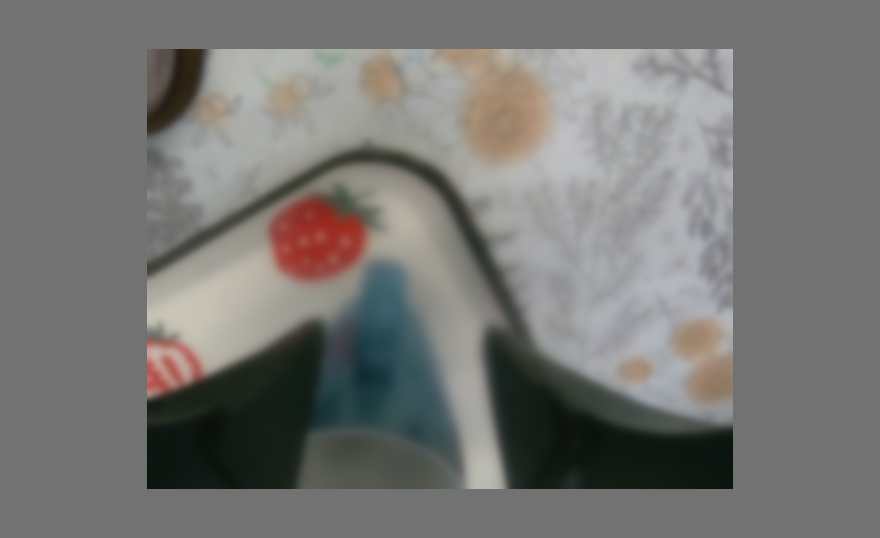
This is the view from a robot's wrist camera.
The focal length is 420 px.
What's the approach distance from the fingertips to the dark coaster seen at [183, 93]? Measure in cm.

9.5 cm

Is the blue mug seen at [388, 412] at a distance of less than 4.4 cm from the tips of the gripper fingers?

yep

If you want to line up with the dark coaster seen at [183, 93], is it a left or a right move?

left

